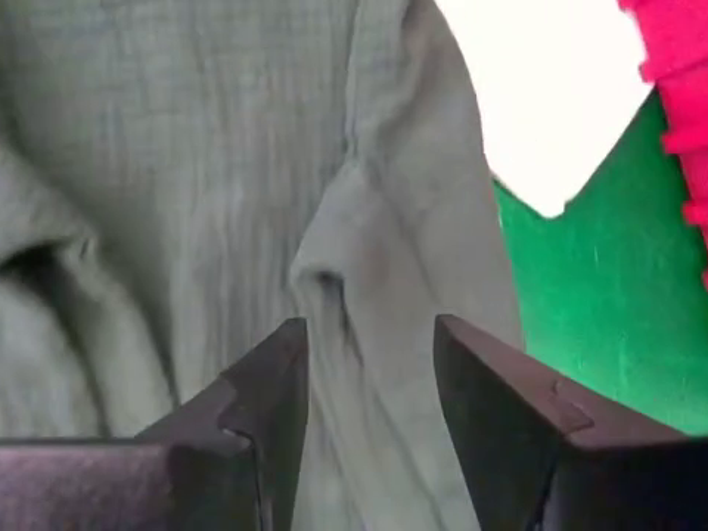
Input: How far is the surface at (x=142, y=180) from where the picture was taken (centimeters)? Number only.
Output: 17.2
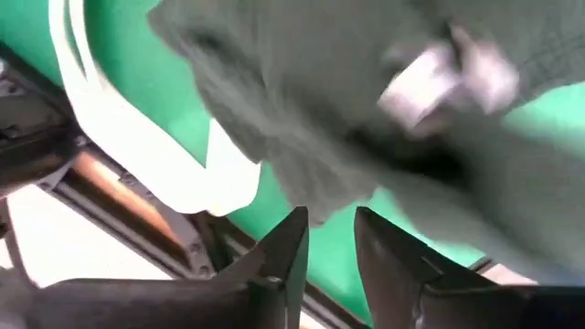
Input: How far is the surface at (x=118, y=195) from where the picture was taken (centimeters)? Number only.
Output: 24.4
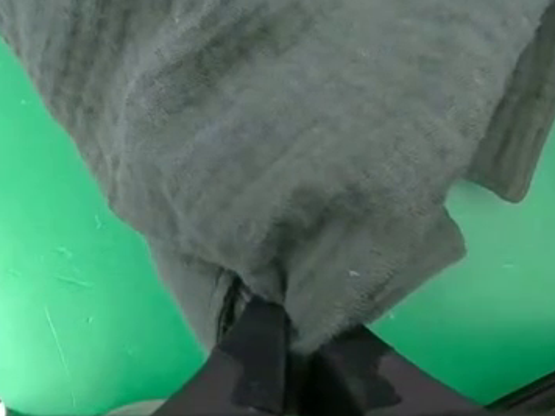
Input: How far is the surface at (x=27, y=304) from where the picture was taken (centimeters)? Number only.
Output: 20.4
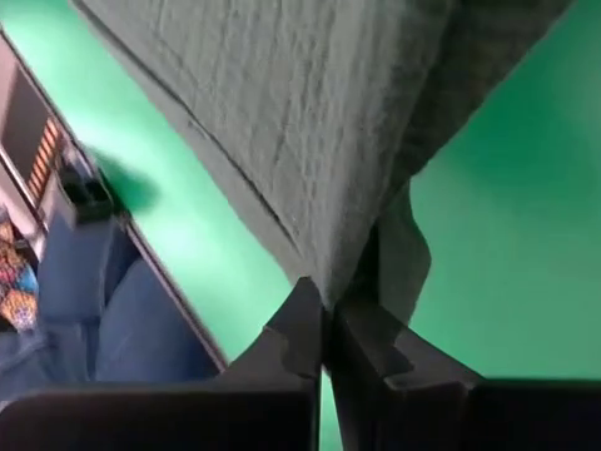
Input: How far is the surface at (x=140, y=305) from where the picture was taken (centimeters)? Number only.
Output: 61.7
